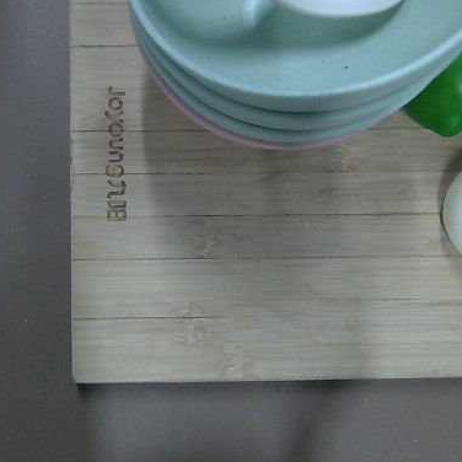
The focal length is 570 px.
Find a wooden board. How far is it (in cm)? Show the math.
Position in the image: (253, 264)
Opposite edges: (73, 172), (461, 167)
Size in pixels = sqrt((461 - 73)**2 + (172 - 167)**2) = 388 px
Real size ~ 20.5 cm
Depth = focal length * real size / size in pixels = 570 * 20.5 / 388 = 30.1 cm
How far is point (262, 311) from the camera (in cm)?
29.7
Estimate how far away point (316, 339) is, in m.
0.297
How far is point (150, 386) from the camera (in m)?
0.309
